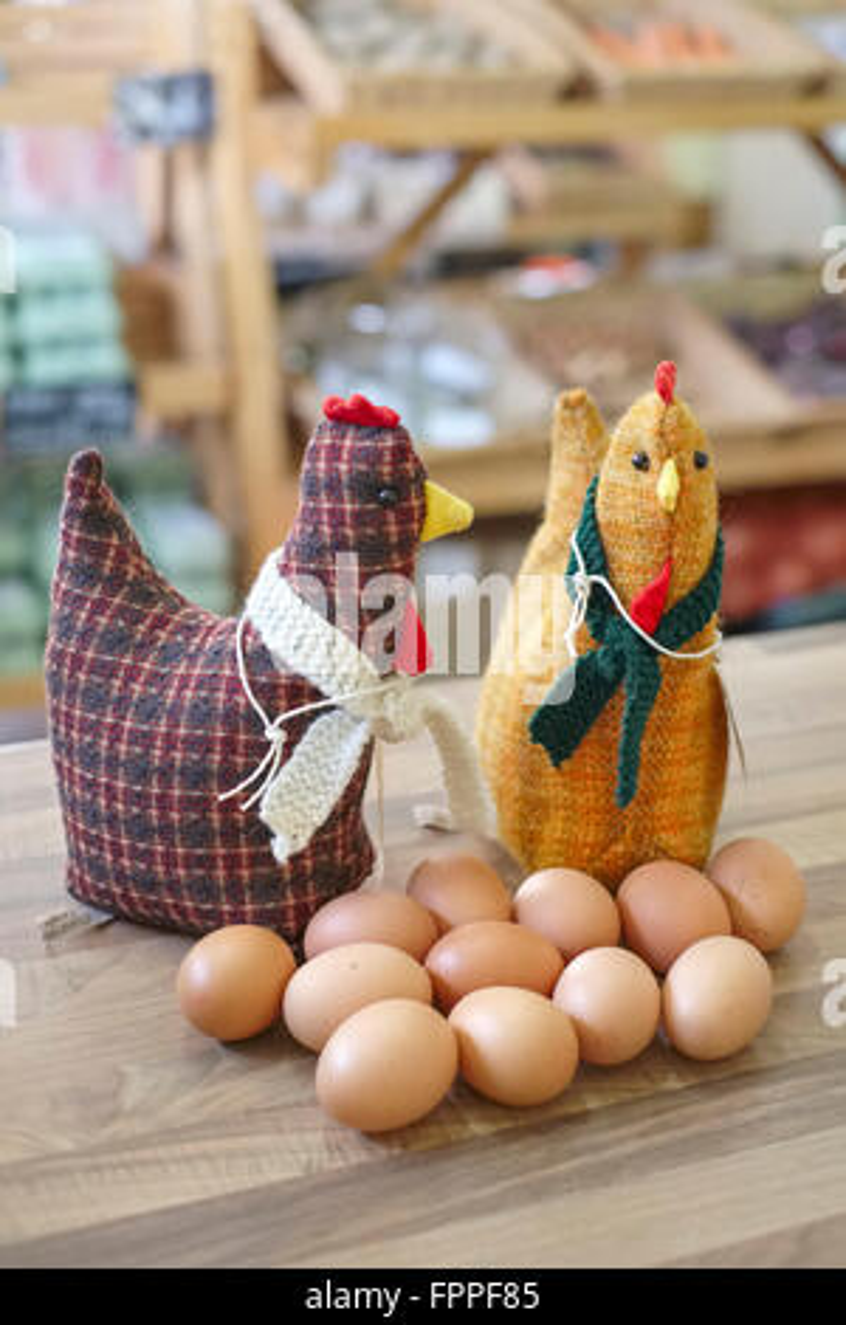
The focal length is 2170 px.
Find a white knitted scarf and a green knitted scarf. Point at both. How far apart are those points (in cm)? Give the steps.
White knitted scarf: at (342, 725), depth ≈ 88.2 cm
Green knitted scarf: at (616, 661), depth ≈ 89.9 cm
Offset across the image ≈ 11.6 cm
Depth offset = 89.9 − 88.2 = 1.7 cm
Distance = √(offset across the image² + depth offset²) = √(11.6² + 1.7²) = 11.7 cm
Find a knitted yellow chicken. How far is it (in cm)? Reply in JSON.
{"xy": [613, 652], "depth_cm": 89.8}
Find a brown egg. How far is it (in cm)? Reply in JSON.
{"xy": [348, 988], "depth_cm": 83.7}
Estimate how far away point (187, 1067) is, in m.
0.857
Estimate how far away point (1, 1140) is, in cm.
81.8
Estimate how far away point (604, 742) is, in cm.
92.1
